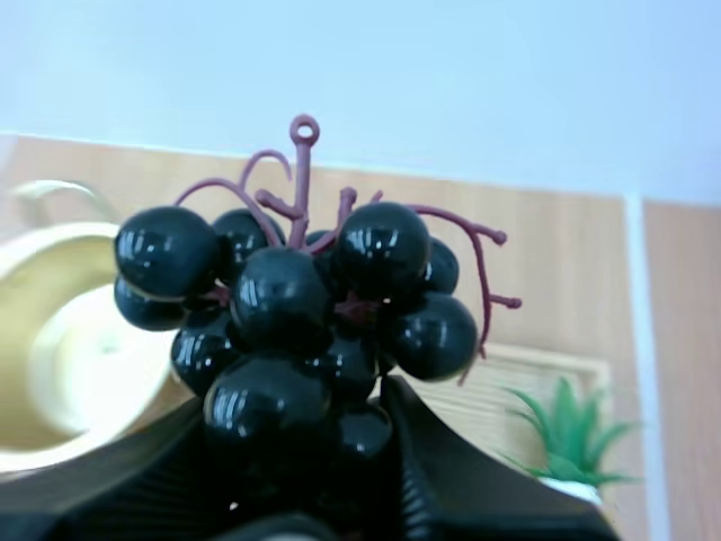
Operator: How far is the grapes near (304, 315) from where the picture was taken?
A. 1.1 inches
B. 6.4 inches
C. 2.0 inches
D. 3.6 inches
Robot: D
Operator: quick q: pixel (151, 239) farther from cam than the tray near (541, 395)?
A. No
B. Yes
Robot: A
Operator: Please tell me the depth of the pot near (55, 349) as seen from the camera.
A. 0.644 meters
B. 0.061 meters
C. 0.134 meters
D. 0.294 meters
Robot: D
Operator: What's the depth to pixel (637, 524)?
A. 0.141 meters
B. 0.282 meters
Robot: B
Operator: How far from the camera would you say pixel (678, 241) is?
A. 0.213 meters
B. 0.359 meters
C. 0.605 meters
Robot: B
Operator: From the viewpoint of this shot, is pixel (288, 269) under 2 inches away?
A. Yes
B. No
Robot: B
